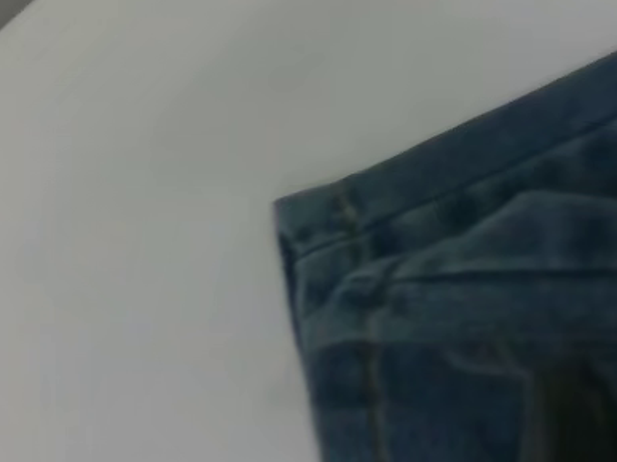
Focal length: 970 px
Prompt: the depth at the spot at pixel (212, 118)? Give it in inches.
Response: Along the camera's viewing axis, the spot at pixel (212, 118) is 9.8 inches out.

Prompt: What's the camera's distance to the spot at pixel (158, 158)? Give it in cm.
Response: In this image, the depth of the spot at pixel (158, 158) is roughly 25.8 centimeters.

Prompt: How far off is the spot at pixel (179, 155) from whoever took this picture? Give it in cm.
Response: The estimated depth of the spot at pixel (179, 155) from the camera is 25.5 centimeters.

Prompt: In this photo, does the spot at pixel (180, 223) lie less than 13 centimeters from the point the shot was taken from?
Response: No.

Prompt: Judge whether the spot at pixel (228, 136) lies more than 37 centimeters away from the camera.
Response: No.

